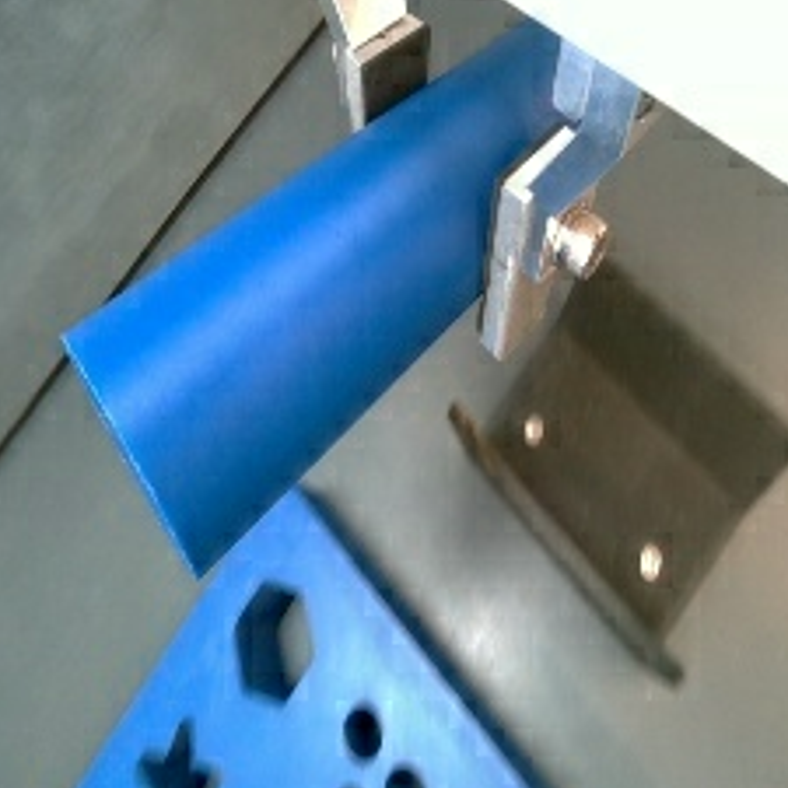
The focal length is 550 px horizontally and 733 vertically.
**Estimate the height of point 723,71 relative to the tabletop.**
about 25.1 centimeters

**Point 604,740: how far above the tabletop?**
about 0.0 centimeters

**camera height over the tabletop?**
about 31.1 centimeters

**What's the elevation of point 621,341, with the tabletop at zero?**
about 2.0 centimeters

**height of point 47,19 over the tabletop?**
about 9.4 centimeters

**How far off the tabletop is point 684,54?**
about 25.1 centimeters

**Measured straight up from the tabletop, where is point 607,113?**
about 21.7 centimeters

